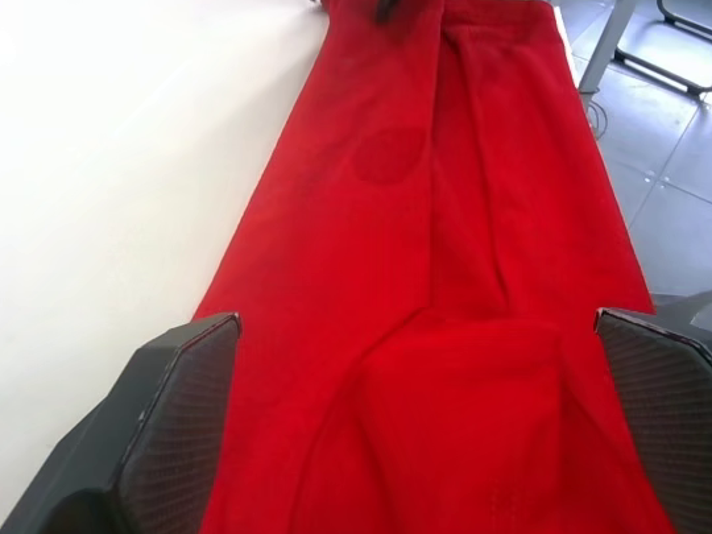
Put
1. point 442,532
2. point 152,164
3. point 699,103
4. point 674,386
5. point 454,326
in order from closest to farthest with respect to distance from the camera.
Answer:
point 674,386
point 442,532
point 454,326
point 152,164
point 699,103

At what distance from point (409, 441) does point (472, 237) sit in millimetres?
101

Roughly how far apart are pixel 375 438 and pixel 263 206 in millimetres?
118

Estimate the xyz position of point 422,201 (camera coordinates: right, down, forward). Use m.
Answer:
(0.030, -0.030, 0.238)

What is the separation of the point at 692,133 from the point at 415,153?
139.5 cm

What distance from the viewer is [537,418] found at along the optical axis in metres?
0.169

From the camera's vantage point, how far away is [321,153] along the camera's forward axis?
0.835 feet

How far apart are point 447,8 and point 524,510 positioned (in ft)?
0.986

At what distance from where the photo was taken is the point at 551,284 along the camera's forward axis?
0.667 ft

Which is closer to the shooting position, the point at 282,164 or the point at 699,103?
the point at 282,164

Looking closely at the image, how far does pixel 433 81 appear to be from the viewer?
0.970 feet

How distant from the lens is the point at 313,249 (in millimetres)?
220

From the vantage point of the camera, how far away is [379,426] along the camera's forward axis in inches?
6.63

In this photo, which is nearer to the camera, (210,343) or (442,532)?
(210,343)

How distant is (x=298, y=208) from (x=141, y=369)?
16.8cm

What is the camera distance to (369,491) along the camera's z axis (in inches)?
6.26

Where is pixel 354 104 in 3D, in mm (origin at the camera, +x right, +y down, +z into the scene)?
(-1, -86, 279)

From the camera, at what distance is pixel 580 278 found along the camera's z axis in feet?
0.666

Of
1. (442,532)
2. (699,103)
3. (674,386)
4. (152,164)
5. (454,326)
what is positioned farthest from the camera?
(699,103)

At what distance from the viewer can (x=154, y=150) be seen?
0.275 m

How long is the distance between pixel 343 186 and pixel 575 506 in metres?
0.159

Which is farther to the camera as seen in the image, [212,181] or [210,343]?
[212,181]

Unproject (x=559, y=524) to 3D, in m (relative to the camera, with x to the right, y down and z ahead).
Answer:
(0.061, 0.076, 0.150)
